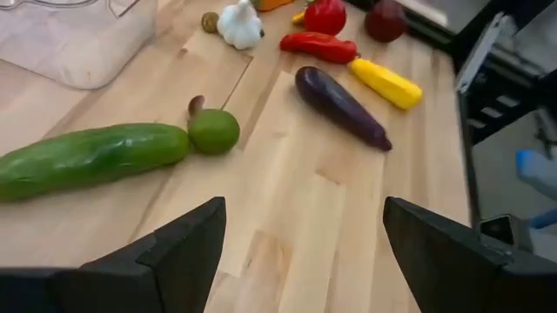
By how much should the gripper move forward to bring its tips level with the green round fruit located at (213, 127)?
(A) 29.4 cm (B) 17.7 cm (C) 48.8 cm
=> (B)
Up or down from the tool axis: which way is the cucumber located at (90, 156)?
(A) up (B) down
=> (B)
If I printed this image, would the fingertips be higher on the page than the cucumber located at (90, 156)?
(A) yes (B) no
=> (B)
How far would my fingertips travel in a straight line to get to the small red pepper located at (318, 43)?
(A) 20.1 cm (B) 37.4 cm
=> (B)
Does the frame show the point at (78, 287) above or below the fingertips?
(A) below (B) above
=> (A)
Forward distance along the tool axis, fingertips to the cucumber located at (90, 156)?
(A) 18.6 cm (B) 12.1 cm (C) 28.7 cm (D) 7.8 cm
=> (B)
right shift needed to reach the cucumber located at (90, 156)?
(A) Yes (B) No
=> (B)
